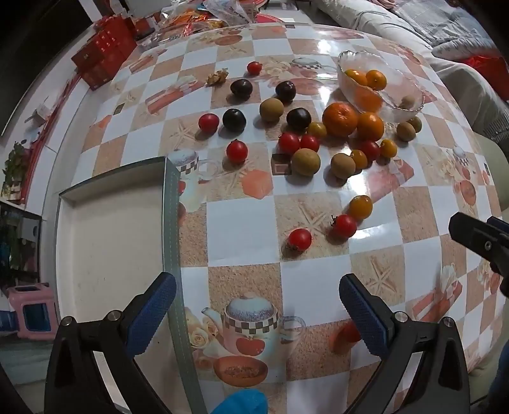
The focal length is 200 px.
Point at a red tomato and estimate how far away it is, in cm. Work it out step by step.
Position in the image: (235, 150)
Endpoints: (229, 159), (245, 143)
Size in the image = sqrt((245 - 229)**2 + (159 - 143)**2) = 23 px
Physical size ~ 2.2 cm
Distance from the camera = focal length * physical size / size in the image = 200 * 2.2 / 23 = 19.1 cm
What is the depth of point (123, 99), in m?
0.251
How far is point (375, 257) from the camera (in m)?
0.162
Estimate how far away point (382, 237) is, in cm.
16.6
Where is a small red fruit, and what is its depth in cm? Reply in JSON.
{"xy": [209, 121], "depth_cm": 19.4}
